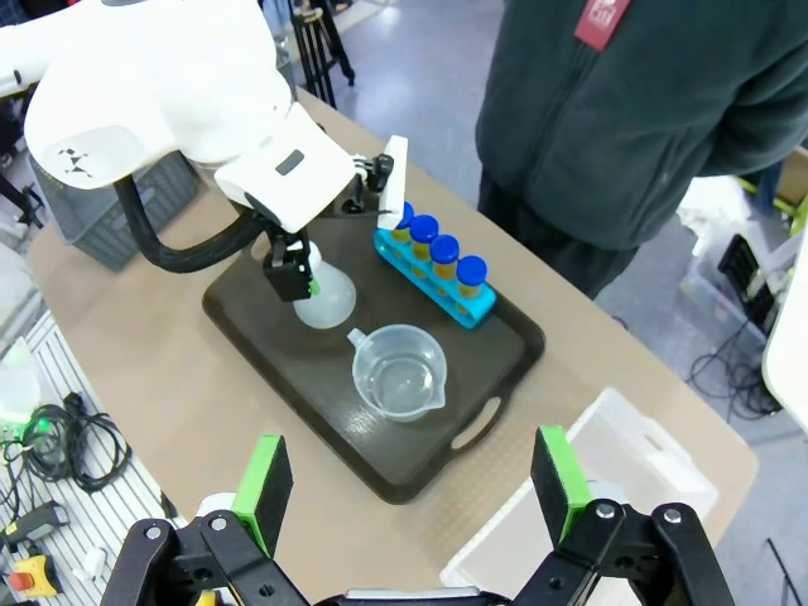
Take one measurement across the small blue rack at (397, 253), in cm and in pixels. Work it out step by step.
Physical size ≈ 17.8 cm
Edge pixels: (374, 238), (487, 313)
Size in pixels = √((487 − 374)² + (313 − 238)²) = 136 px
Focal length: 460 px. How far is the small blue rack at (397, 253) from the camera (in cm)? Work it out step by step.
Distance = focal length × physical size / size in pixels = 460 × 17.8 / 136 = 60.2 cm
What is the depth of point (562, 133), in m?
0.54
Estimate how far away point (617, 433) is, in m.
0.52
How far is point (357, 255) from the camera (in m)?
0.63
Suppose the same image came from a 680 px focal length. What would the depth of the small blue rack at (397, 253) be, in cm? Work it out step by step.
Distance = focal length × physical size / size in pixels = 680 × 17.8 / 136 = 89.0 cm
